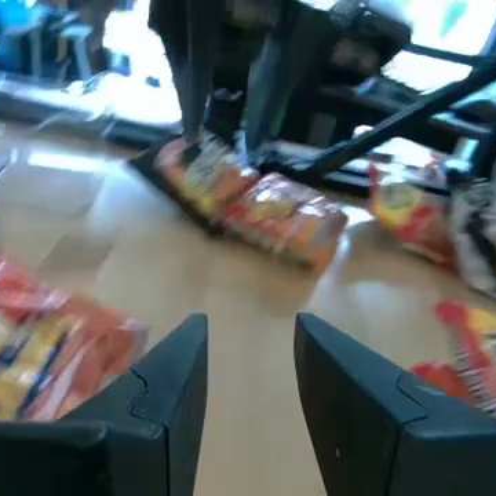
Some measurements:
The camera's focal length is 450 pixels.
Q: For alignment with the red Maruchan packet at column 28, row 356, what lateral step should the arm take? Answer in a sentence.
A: Measured sideways from the fingers, the position of the red Maruchan packet at column 28, row 356 is 10.3 centimeters to the left.
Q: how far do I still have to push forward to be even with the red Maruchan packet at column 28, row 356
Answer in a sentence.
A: In the pointing direction, the distance still to close between the jaws and the red Maruchan packet at column 28, row 356 is 9.9 centimeters.
